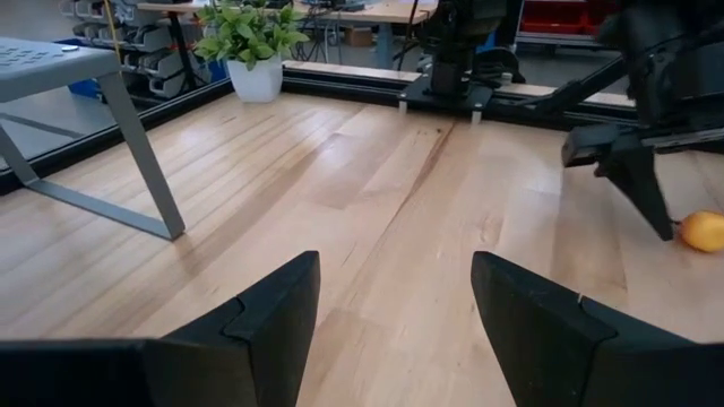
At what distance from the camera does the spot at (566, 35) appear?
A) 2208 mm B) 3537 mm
B)
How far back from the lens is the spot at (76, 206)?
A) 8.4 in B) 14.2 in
B)
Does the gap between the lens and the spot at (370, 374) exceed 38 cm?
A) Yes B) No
B)
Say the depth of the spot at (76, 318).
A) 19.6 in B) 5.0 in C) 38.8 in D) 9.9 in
D)
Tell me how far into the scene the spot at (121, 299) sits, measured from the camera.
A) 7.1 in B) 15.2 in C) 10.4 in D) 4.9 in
C)
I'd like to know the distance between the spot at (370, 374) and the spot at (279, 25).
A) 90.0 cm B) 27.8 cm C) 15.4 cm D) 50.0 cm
D)
